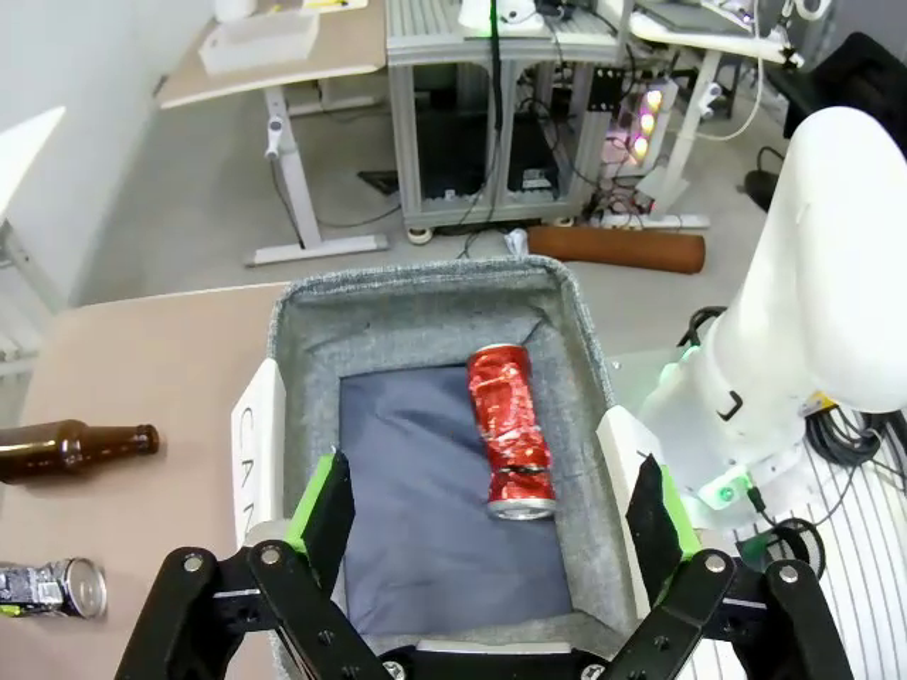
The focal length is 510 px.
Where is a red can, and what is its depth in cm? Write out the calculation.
Pixel: (510, 429)
Endpoints: (482, 437), (541, 427)
Apparent size = sqrt((541 - 482)**2 + (437 - 427)**2) = 60 px
True size ~ 4.3 cm
Distance = focal length * true size / apparent size = 510 * 4.3 / 60 = 36.5 cm
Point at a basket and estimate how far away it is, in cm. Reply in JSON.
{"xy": [427, 291], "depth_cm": 38.5}
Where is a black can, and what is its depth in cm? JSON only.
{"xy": [50, 584], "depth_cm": 28.1}
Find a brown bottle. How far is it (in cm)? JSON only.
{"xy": [71, 448], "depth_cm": 34.7}
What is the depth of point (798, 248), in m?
0.264
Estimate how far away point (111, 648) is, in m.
0.297
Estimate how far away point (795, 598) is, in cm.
7.7
